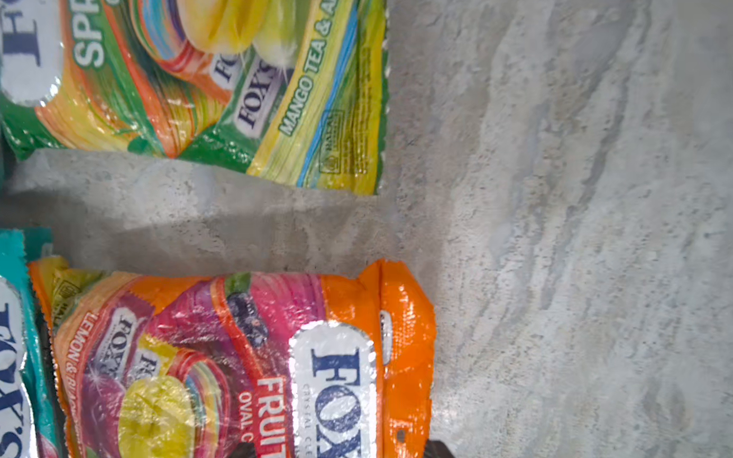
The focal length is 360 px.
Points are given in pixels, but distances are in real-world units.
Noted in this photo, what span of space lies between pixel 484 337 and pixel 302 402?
0.284ft

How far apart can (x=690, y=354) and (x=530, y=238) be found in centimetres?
8.6

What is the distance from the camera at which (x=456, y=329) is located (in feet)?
0.542

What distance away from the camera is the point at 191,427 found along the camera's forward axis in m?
0.133

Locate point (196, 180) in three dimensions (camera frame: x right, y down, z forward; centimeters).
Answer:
(-7.9, -2.0, 16.0)

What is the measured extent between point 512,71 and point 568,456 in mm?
166

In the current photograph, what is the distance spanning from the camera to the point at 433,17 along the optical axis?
157 mm

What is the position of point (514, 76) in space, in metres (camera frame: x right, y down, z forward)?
(0.060, -0.058, 0.158)

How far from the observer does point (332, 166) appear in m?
0.137

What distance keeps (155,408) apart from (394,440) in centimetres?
9.9

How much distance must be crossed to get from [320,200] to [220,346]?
2.82 inches

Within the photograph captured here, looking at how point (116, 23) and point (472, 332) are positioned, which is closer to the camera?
point (116, 23)

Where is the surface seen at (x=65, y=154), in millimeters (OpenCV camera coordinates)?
(-143, -33, 160)

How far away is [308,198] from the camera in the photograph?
162 mm

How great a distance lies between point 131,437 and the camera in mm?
130

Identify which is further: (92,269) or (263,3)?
(92,269)

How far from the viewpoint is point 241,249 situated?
0.534 feet

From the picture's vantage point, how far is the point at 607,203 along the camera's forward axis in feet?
0.532

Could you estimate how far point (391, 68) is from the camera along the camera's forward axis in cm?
15.9

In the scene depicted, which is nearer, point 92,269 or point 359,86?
point 359,86

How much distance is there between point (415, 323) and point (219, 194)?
103 mm
